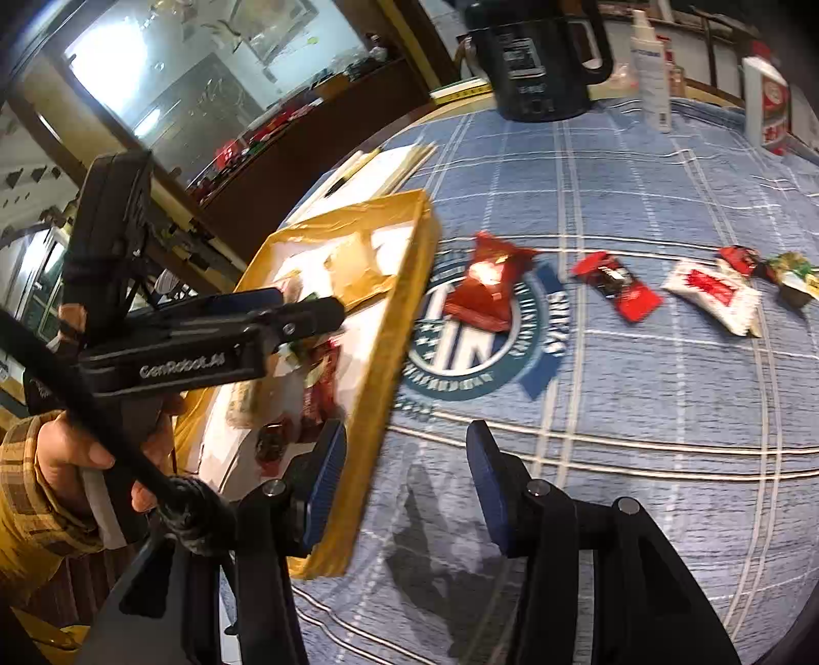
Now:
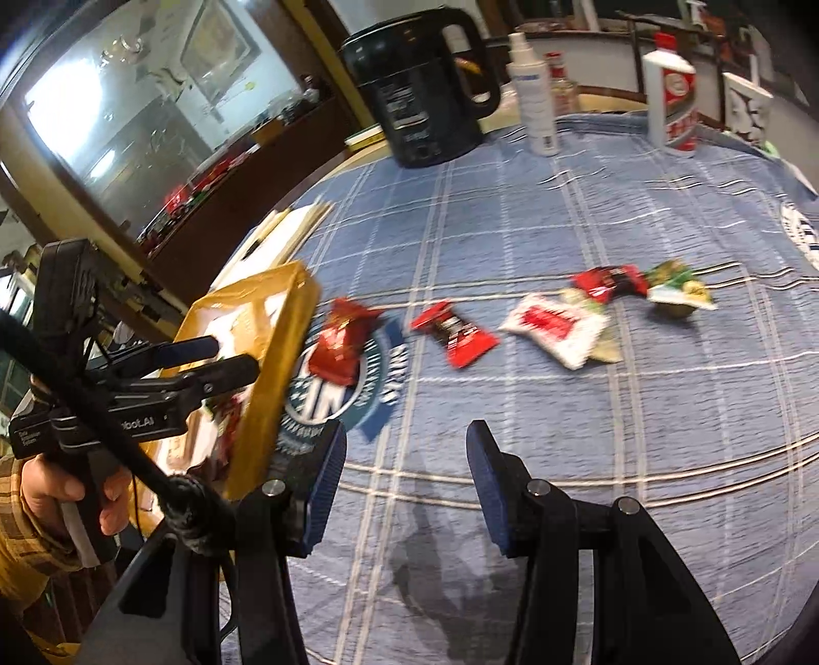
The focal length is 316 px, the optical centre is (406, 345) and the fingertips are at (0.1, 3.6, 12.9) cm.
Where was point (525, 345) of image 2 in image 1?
[686, 308]
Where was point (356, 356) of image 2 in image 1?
[509, 298]
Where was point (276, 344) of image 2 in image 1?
[406, 275]
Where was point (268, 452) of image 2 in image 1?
[387, 408]
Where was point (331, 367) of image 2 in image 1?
[481, 307]
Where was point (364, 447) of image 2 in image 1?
[526, 405]
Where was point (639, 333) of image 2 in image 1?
[770, 314]
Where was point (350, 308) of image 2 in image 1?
[500, 244]
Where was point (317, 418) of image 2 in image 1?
[456, 369]
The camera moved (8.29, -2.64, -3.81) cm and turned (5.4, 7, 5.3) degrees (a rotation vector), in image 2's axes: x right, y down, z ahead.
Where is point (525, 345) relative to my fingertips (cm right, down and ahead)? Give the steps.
Same point in image 1: (686, 308)
Lens distortion: too large to triangulate
Depth by eye ≈ 21.1 cm
Right of the camera ≈ 8.4 cm
Down from the camera ≈ 0.0 cm
Offset = (right, down, depth) - fingertips = (8.4, 0.0, 21.1) - (0.1, 3.6, 12.9) = (8.3, -3.6, 8.2) cm
Is that point where the fingertips would close? no
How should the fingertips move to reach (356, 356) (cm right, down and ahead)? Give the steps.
Same point in image 1: (509, 298)
Lens distortion: small
Without the rotation = (509, 298) rotated by (-5.4, -7, -5.3) degrees = (464, 322)
Shift in x = 464 - 356 = 108 px
Pixels from centre = 464 - 406 = 58 px
Depth = (focal length * move right - pixels from centre * move ahead) / shift = (316 * 8.29 - 58 * (-3.81)) / 108 = (2619.64 - (-220.98)) / 108 = 2840.62 / 108 = 26.3 cm
Right of the camera = (x - centre x) * depth / focal length = (356 - 406) * 26.3 / 316 = -4.2 cm
Down from the camera = (y - centre y) * depth / focal length = (356 - 345) * 26.3 / 316 = 0.9 cm
Offset = (right, down, depth) - fingertips = (-4.2, 0.9, 26.3) - (0.1, 3.6, 12.9) = (-4.3, -2.7, 13.4) cm
Is that point where the fingertips would close? no
